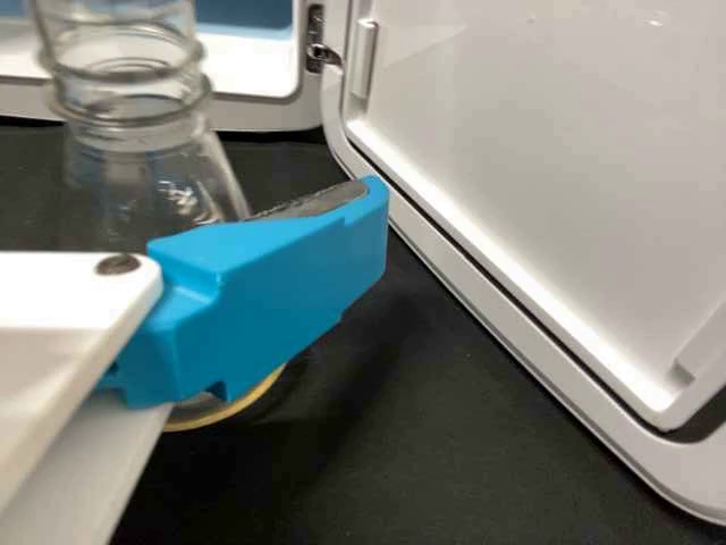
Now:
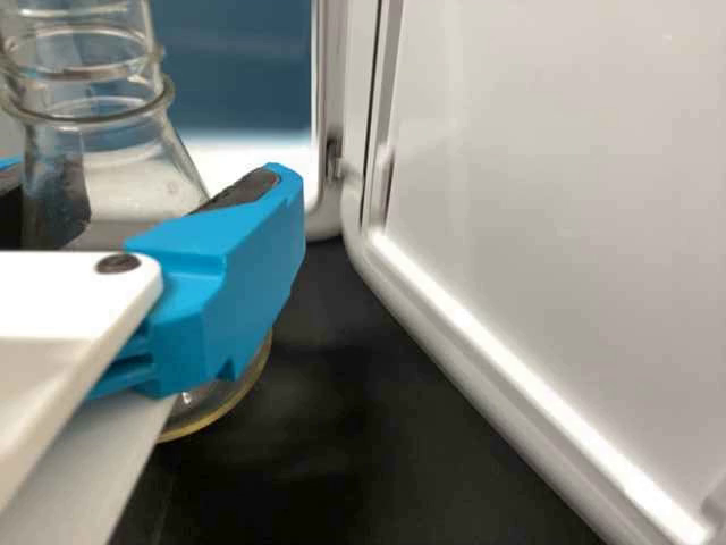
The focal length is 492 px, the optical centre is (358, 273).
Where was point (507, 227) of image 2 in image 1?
[493, 92]
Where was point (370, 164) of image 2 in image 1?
[351, 44]
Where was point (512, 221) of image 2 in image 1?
[498, 84]
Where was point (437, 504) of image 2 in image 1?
[401, 379]
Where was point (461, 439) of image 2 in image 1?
[430, 324]
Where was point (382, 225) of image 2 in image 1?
[364, 110]
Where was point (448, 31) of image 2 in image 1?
out of view
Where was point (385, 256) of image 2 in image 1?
[364, 146]
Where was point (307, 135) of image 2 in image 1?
[291, 30]
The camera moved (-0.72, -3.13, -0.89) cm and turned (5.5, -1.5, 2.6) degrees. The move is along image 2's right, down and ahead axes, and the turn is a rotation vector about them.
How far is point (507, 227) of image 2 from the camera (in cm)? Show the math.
In image 1: (493, 92)
Lens distortion: small
Without the rotation = (493, 92) rotated by (-5.5, 1.5, -2.6) degrees = (495, 137)
Shift in y = 137 - 227 = -90 px
Pixels from centre = 137 - 273 = -136 px
Depth = (focal length * move down - pixels from centre * move ahead) / shift = (492 * (-3.13) - (-136) * (-0.89)) / (-90) = (-1539.96 - 121.04) / (-90) = -1661 / (-90) = 18.5 cm
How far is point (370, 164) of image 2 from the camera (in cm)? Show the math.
In image 1: (351, 44)
Lens distortion: small
Without the rotation = (351, 44) rotated by (-5.5, 1.5, -2.6) degrees = (355, 99)
Shift in y = 99 - 164 = -65 px
Pixels from centre = 99 - 273 = -174 px
Depth = (focal length * move down - pixels from centre * move ahead) / shift = (492 * (-3.13) - (-174) * (-0.89)) / (-65) = (-1539.96 - 154.86) / (-65) = -1694.82 / (-65) = 26.1 cm
